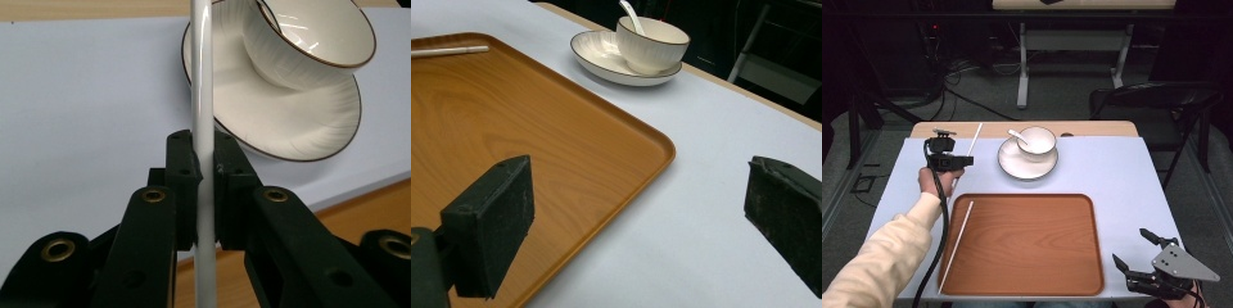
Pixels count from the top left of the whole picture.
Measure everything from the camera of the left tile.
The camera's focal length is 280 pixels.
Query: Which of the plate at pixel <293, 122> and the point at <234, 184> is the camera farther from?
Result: the plate at pixel <293, 122>
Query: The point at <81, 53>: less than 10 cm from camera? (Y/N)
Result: N
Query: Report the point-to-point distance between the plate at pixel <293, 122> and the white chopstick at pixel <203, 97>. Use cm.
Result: 19.5 cm
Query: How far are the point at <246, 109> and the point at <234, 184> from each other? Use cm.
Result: 18.6 cm
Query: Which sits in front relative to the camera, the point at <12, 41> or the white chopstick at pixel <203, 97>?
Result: the white chopstick at pixel <203, 97>
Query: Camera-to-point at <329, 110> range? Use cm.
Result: 28.5 cm
